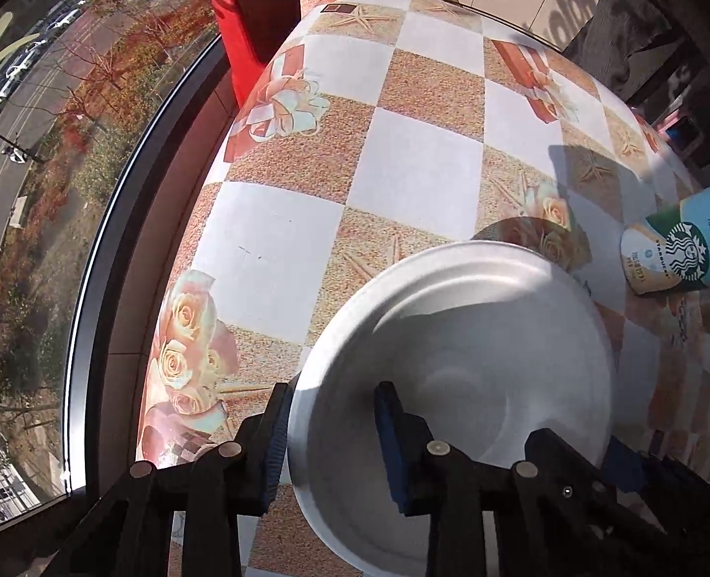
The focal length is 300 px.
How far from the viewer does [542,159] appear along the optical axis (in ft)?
0.515

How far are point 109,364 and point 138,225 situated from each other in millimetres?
355

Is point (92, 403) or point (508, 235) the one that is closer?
point (508, 235)

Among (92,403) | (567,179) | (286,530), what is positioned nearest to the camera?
(286,530)

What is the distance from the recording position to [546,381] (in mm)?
115

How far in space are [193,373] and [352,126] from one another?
148 mm

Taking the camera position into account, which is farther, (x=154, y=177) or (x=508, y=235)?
(x=154, y=177)

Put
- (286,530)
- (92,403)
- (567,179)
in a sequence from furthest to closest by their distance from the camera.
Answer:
(92,403)
(567,179)
(286,530)

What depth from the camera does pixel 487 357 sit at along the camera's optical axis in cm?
12.6

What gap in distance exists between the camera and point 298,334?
0.128m

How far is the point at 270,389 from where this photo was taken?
12.4cm

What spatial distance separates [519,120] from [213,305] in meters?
0.216

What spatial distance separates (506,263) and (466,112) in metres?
0.116

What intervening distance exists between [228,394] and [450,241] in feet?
0.412

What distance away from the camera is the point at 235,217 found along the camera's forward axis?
0.134m

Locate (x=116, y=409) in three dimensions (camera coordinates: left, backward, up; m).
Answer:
(0.640, -0.580, -0.313)

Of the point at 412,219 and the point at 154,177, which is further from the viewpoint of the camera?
the point at 154,177

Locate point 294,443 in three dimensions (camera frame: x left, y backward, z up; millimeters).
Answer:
(19, -88, -50)

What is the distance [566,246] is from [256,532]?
0.783 ft

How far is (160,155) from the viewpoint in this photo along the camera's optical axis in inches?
23.18

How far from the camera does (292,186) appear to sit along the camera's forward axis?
13.9cm

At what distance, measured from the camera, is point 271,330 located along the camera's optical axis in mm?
128

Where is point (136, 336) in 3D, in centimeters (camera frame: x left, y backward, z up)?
(58.4, -65.6, -11.6)
